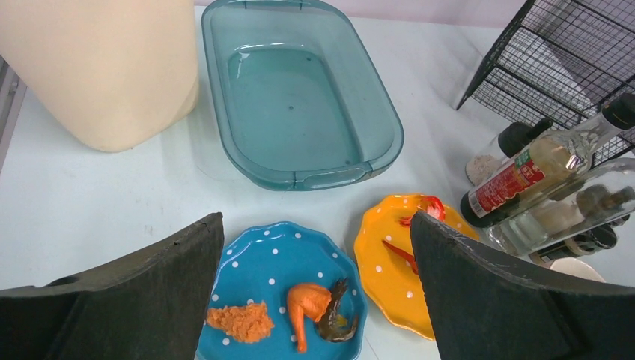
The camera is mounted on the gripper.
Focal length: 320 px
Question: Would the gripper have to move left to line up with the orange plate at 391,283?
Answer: No.

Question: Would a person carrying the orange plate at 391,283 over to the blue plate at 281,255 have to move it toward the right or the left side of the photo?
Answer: Left.

